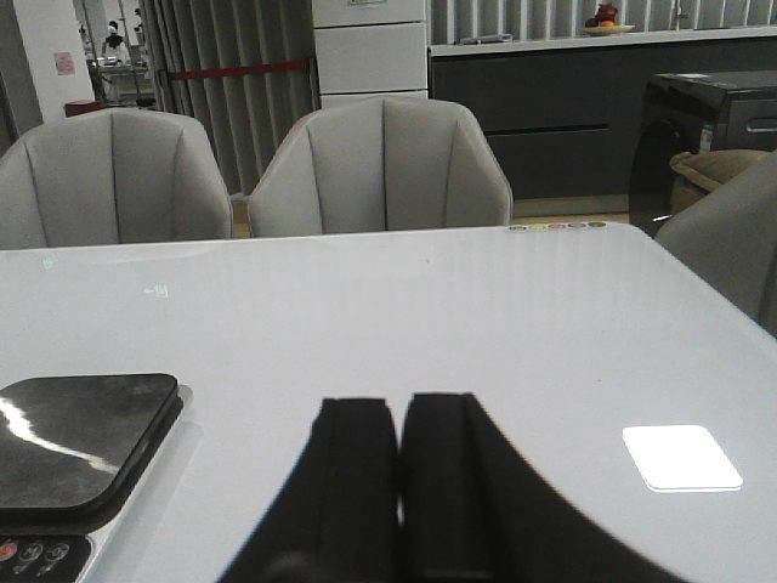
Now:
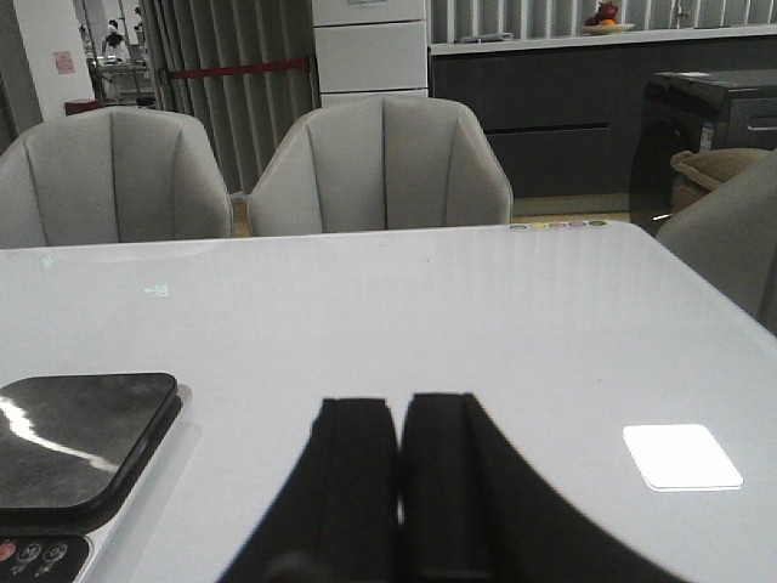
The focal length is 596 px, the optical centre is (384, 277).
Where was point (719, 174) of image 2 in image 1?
[718, 175]
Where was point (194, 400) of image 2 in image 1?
[195, 400]
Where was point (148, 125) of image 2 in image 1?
[148, 126]
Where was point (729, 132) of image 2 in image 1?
[728, 134]
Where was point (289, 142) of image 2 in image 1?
[289, 144]
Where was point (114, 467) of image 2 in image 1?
[115, 467]
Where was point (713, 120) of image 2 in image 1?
[712, 122]
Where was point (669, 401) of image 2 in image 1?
[668, 402]
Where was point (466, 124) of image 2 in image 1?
[466, 125]
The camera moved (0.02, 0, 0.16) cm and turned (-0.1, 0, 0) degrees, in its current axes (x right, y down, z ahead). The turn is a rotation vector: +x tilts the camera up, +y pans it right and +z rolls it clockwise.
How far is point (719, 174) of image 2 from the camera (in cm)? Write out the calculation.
In image 1: (718, 175)
Lens distortion: small
With the camera's turn undone = (718, 175) rotated by (0.1, 0, 0) degrees = (718, 174)
Disparity in x = 718 - 719 = -1 px, too small to triangulate
Depth ~ 146.7 cm
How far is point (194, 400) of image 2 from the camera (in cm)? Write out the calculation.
In image 1: (195, 400)
Lens distortion: small
With the camera's turn undone = (195, 400) rotated by (0.1, 0, 0) degrees = (195, 399)
Disparity in x = 195 - 194 = 1 px, too small to triangulate
Depth ~ 49.3 cm
